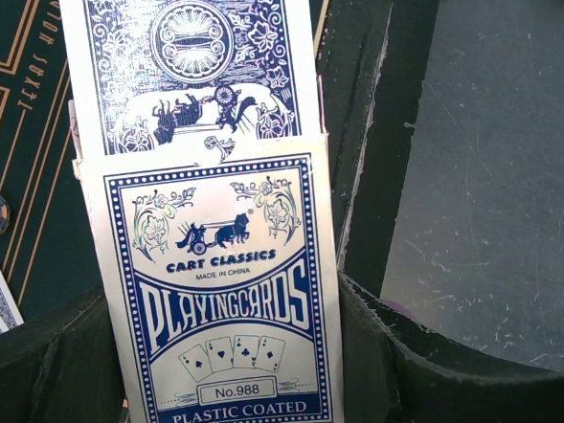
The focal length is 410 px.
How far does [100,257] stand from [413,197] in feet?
1.164

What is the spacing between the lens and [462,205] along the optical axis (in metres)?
0.424

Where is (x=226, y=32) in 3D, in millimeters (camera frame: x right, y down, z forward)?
(-15, -47, 106)

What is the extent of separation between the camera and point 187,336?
85 mm

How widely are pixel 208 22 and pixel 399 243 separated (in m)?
0.337

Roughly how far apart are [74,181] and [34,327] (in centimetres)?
28.2

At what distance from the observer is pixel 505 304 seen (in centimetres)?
42.9

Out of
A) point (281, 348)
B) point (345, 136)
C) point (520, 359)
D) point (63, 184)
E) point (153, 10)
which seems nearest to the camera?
point (281, 348)

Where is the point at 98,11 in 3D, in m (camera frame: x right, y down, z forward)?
(-0.046, -0.050, 0.100)

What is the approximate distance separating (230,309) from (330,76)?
1.098ft

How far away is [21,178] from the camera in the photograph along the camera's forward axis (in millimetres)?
326

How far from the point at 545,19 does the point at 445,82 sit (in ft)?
0.490

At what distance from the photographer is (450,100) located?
0.429 meters

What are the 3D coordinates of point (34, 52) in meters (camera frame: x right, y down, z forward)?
(-0.212, -0.136, 0.335)

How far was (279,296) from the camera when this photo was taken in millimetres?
114

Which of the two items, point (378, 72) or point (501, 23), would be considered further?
point (501, 23)

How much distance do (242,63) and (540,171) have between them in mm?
445

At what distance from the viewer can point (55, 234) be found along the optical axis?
1.084 ft

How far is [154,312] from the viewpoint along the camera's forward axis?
10.9cm

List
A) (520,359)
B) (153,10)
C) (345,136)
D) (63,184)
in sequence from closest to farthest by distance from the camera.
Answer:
(153,10) → (63,184) → (345,136) → (520,359)

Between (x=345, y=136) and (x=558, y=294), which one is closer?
(x=345, y=136)

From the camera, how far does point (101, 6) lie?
10.0 centimetres
